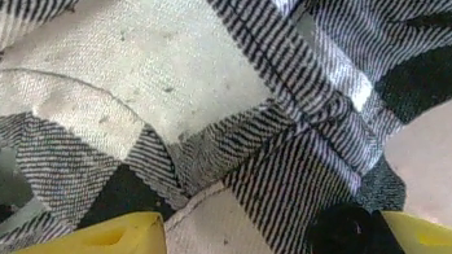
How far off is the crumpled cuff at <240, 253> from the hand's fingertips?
0.6 cm
